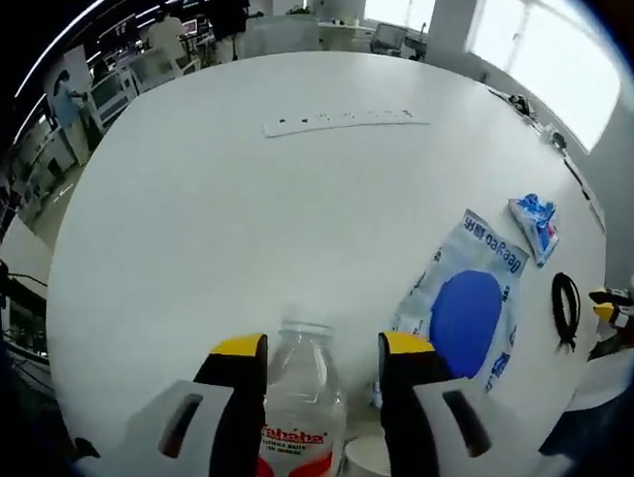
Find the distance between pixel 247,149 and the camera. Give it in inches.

Roughly 10.0 inches from the viewpoint.

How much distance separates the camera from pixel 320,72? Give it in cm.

It's about 43.3 centimetres away.

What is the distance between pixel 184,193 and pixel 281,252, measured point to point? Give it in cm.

Around 14.4 centimetres, point to point.

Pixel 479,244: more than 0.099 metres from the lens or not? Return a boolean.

true

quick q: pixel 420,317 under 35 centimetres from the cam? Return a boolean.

true

